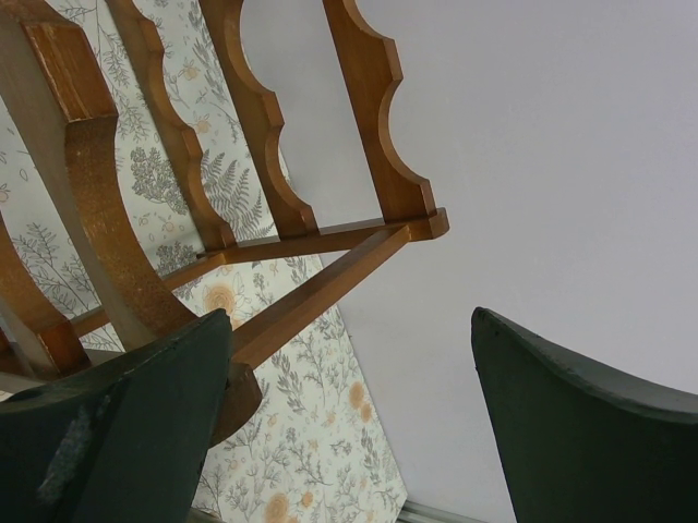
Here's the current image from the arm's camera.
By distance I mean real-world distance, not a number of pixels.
**Tell me how far it is between pixel 190,404 and pixel 495,248.**
roughly 41.5 cm

**distance camera pixel 495,248**
roughly 47.2 cm

**I need to know which of pixel 326,145 and pixel 190,404 is farther from the camera.**
pixel 326,145

**Report the depth value at pixel 301,97.**
roughly 51.2 cm

**What's the as-the-crow-flies distance from pixel 206,231 to pixel 326,145?**
roughly 18.4 cm

**By how much does the camera's distance to pixel 252,217 exceed its distance to pixel 206,231?**
roughly 7.7 cm

